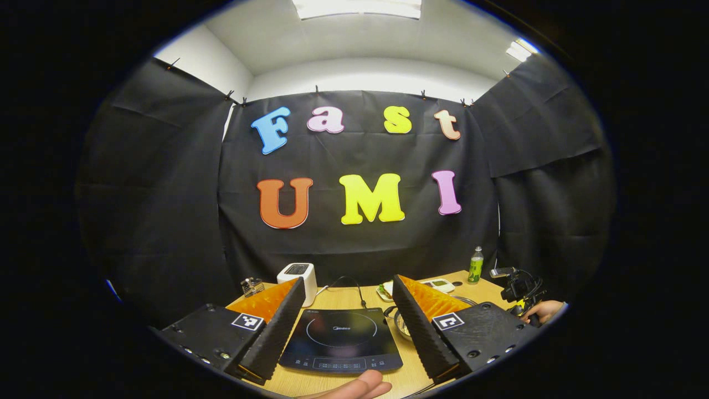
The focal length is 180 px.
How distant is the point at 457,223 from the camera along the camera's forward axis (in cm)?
93.3

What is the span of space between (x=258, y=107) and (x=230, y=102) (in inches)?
9.53

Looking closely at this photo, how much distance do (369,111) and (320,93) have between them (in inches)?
16.18

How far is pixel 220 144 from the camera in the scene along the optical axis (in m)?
0.82

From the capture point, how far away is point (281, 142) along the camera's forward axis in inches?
37.84

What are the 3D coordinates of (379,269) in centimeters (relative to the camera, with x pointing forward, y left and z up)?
(89.3, -14.2, -41.4)

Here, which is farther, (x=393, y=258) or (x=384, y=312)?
(x=393, y=258)

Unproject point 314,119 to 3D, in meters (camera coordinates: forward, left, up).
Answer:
(1.012, 0.251, 0.606)

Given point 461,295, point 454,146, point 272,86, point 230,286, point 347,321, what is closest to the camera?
point 347,321

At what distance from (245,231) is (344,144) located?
80.2cm

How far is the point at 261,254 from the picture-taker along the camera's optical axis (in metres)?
0.83

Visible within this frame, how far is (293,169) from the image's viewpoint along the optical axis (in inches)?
37.41

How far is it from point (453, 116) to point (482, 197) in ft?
2.34

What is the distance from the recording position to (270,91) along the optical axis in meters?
1.58

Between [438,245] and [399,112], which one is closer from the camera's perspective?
[438,245]

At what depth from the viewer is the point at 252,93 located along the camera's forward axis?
1572 mm

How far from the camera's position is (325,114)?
1.02m

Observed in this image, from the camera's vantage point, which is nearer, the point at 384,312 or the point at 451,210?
the point at 384,312

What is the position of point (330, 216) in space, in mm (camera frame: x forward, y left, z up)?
(932, 118, -87)

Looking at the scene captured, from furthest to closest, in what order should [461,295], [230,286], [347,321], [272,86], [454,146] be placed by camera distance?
[272,86] → [454,146] → [230,286] → [461,295] → [347,321]

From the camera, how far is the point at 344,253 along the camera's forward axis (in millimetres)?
898

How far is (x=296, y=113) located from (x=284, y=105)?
5.50 inches

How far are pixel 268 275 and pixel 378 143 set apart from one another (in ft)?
3.55
